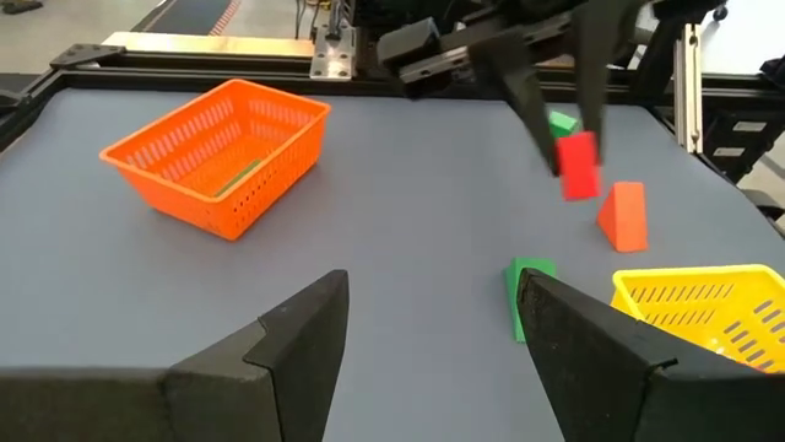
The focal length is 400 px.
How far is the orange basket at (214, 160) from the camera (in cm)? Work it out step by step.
Real span ≈ 14.9 cm
Edges: (156, 208), (277, 91)
Apparent span = sqrt((277 - 156)^2 + (208 - 91)^2) = 168 px
Depth = focal length * real span / apparent span = 400 * 14.9 / 168 = 35.5 cm
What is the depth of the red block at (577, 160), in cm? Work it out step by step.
Real span ≈ 3.2 cm
Edges: (574, 134), (583, 198)
Apparent span = sqrt((583 - 574)^2 + (198 - 134)^2) = 65 px
Depth = focal length * real span / apparent span = 400 * 3.2 / 65 = 19.7 cm
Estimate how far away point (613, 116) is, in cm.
50.6
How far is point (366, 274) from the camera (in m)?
0.301
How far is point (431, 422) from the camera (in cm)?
22.9
